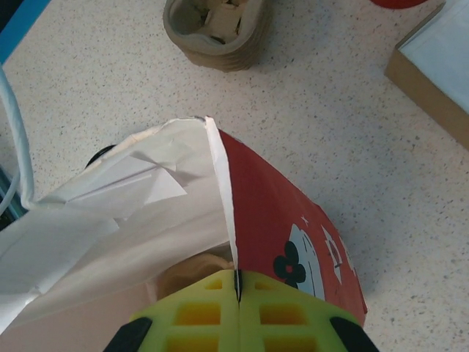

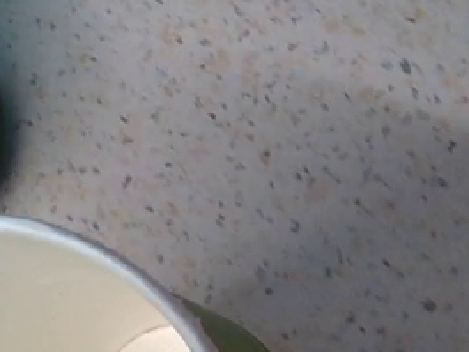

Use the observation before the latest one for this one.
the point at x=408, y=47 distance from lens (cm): 27.2
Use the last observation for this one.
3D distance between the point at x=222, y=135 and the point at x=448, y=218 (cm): 7.6
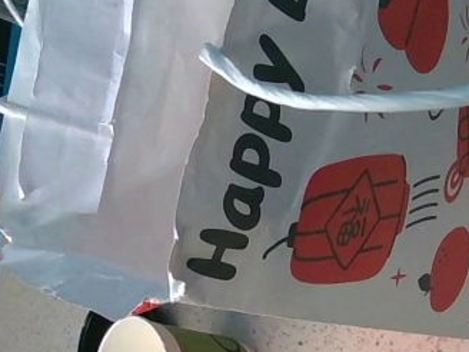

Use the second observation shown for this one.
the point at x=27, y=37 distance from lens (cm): 25.6
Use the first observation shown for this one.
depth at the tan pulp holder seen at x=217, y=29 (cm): 33.5
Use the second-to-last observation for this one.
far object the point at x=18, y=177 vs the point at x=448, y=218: point at x=18, y=177
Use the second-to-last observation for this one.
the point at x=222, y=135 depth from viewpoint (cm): 22.7
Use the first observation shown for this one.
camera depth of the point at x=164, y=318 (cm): 6.3
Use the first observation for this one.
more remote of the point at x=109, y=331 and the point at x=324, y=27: point at x=324, y=27
